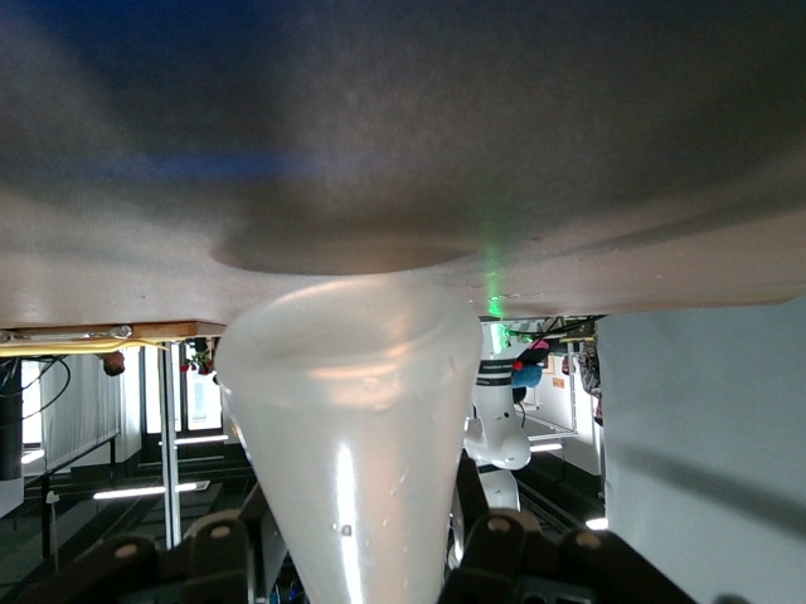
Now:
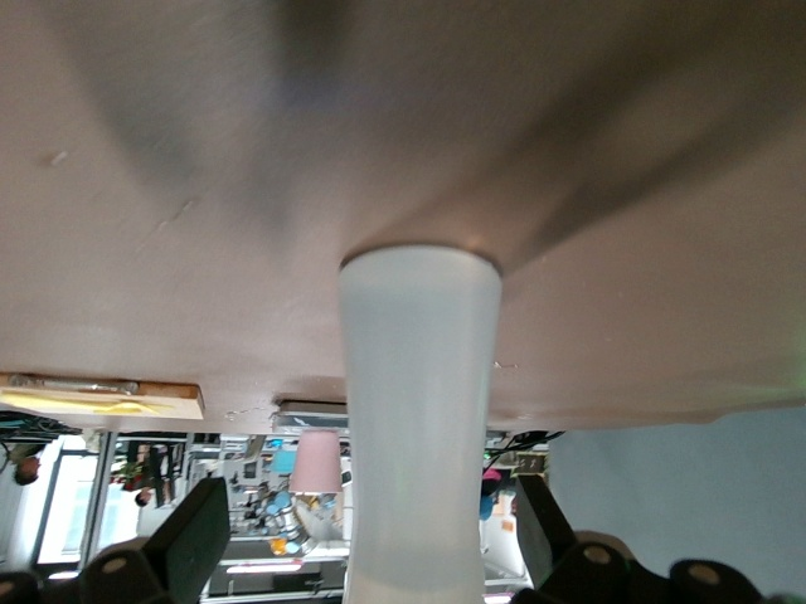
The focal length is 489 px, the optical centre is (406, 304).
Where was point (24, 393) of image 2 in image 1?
[12, 347]
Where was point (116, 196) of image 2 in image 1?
out of view
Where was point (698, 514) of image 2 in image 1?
[755, 380]
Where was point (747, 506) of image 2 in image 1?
out of view
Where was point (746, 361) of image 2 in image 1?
out of view
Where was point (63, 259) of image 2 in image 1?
out of view
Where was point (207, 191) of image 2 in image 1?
out of view
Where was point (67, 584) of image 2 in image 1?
on the gripper
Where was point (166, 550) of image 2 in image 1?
on the gripper
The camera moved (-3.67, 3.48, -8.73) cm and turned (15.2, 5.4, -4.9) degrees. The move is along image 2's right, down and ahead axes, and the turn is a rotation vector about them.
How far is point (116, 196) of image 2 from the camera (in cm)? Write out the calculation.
Same point in image 1: out of view, so can't triangulate
Depth: about 15.0 cm
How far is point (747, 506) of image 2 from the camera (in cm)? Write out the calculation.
Same point in image 1: out of view, so can't triangulate
Depth: about 127.7 cm
